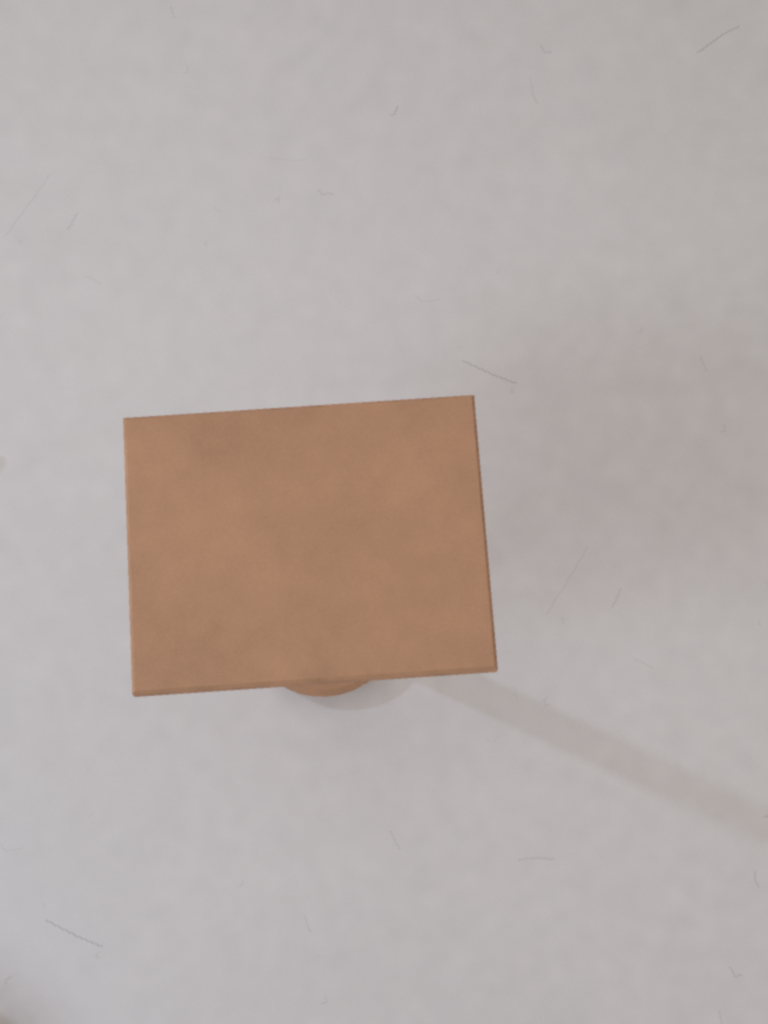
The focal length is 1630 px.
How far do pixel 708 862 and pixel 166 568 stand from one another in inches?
10.22

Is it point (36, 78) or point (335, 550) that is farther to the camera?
point (36, 78)

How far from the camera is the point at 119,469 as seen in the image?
0.67 meters

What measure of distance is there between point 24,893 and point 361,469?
9.34 inches

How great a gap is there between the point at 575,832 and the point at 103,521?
228 millimetres

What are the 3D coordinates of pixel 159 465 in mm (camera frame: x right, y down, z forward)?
(-72, -15, 519)

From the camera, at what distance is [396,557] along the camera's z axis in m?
0.51

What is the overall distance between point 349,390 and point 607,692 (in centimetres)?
16.4

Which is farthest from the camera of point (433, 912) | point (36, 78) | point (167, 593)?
point (36, 78)

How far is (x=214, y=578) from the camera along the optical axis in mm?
511

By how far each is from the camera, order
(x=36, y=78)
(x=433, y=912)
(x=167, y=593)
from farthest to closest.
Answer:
(x=36, y=78), (x=433, y=912), (x=167, y=593)

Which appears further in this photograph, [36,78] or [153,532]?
[36,78]

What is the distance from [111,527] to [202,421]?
15.6cm

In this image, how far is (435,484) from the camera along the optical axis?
20.39 inches

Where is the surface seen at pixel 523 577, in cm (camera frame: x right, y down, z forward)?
(5.7, 2.7, 66.1)

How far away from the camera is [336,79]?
713 mm

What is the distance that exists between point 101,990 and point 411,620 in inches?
8.73

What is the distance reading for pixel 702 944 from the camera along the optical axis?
2.058 feet

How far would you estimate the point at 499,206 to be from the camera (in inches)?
27.53

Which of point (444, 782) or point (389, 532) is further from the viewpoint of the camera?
point (444, 782)

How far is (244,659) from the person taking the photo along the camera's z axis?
50.5cm

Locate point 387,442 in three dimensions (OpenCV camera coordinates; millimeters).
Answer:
(1, -22, 521)

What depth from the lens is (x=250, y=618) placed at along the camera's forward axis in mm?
508
